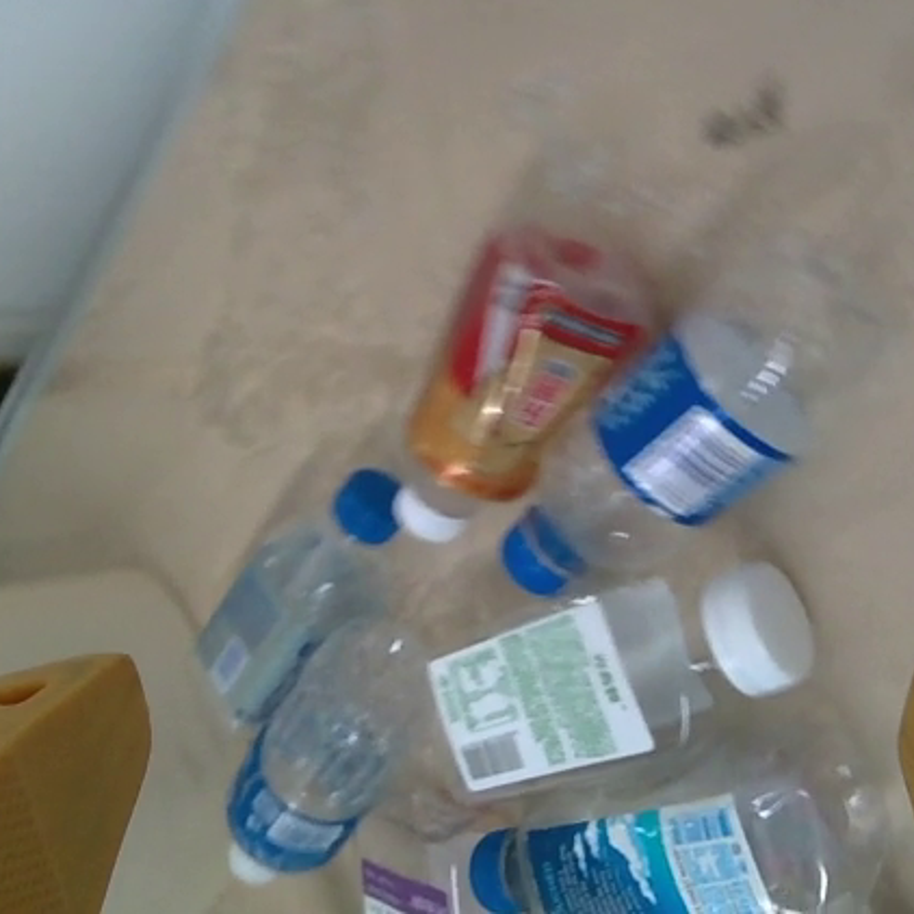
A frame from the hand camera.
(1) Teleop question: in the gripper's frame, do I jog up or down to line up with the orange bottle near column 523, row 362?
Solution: Down.
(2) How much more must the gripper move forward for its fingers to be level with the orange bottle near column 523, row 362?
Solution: 193 millimeters.
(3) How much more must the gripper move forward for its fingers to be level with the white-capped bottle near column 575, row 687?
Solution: 153 millimeters.
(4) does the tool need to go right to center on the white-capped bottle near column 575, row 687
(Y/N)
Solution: Y.
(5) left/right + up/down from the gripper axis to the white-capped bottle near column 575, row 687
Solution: Right 18 millimeters and down 157 millimeters.
